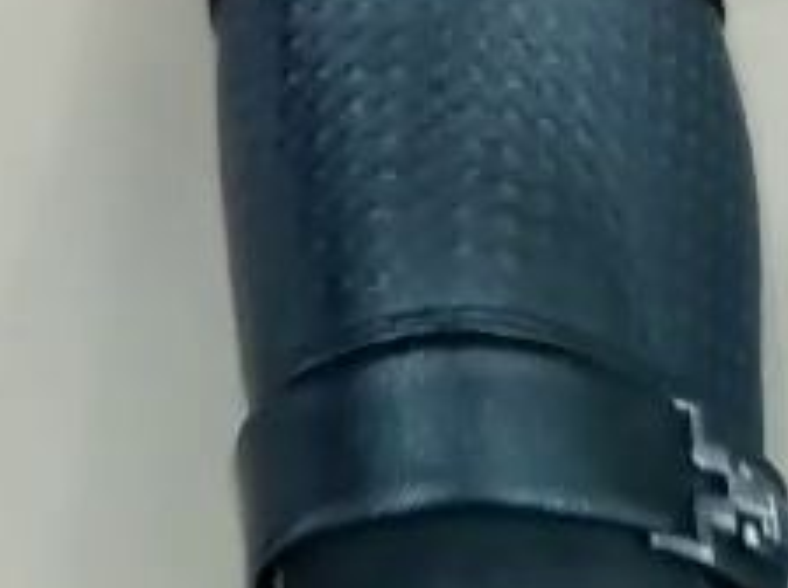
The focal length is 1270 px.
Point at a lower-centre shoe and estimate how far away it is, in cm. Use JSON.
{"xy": [520, 537], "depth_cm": 15.3}
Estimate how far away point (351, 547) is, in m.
0.16
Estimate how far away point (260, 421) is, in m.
0.17
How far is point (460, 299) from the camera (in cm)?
16.4
